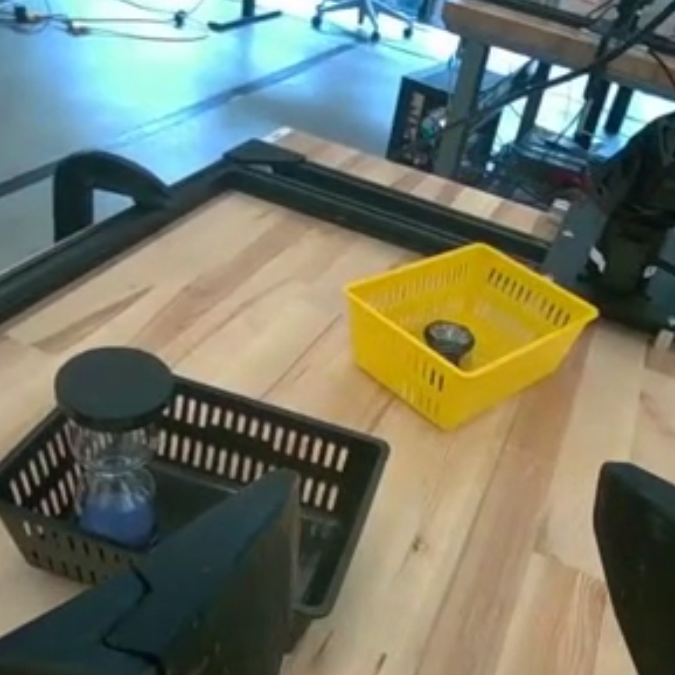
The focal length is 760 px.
Which one is less deep in the scene, the dark cap at column 115, row 381 or the black basket at column 230, row 437?
[A] the black basket
[B] the dark cap
[B]
Grasp planning: width of the dark cap at column 115, row 381?
[A] 4.5 centimetres
[B] 6.7 centimetres
[A]
